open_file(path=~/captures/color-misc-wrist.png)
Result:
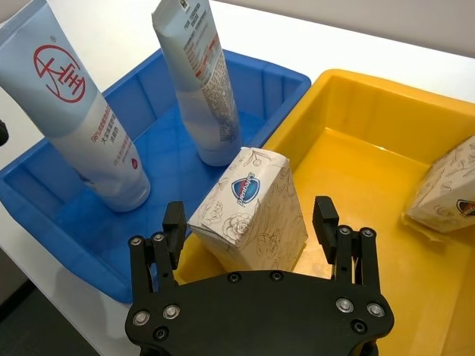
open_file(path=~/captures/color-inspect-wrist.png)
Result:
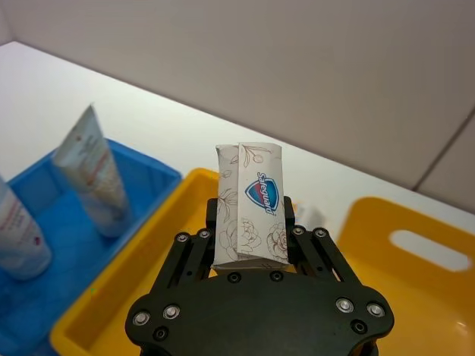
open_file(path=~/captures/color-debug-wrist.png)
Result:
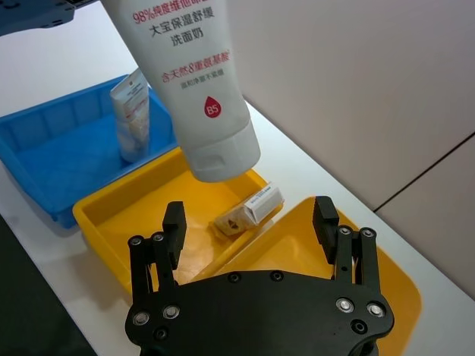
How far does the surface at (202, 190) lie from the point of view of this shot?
51 centimetres
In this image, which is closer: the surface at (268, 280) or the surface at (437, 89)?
the surface at (268, 280)
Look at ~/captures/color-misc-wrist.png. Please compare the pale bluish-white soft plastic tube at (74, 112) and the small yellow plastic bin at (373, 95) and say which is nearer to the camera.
the pale bluish-white soft plastic tube
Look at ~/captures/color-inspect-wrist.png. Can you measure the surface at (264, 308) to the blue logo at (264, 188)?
6 centimetres
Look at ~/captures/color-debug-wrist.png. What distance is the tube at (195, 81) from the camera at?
16 centimetres
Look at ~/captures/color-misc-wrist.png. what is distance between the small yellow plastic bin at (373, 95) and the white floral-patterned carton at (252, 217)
18 centimetres
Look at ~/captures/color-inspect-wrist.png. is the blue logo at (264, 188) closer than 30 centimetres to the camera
yes
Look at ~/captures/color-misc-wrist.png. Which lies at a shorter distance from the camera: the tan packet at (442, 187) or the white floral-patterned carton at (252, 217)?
the white floral-patterned carton
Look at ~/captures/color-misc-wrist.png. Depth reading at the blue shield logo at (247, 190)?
16 centimetres
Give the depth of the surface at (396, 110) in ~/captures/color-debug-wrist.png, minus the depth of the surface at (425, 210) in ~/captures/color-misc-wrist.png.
23 centimetres
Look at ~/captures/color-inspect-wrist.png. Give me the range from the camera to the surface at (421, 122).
40 centimetres
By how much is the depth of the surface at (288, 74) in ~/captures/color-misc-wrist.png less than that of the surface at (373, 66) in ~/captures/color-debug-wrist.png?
17 centimetres
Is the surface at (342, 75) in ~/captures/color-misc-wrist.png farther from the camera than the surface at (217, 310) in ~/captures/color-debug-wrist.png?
yes
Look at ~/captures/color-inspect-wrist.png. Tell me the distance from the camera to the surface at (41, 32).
66 centimetres
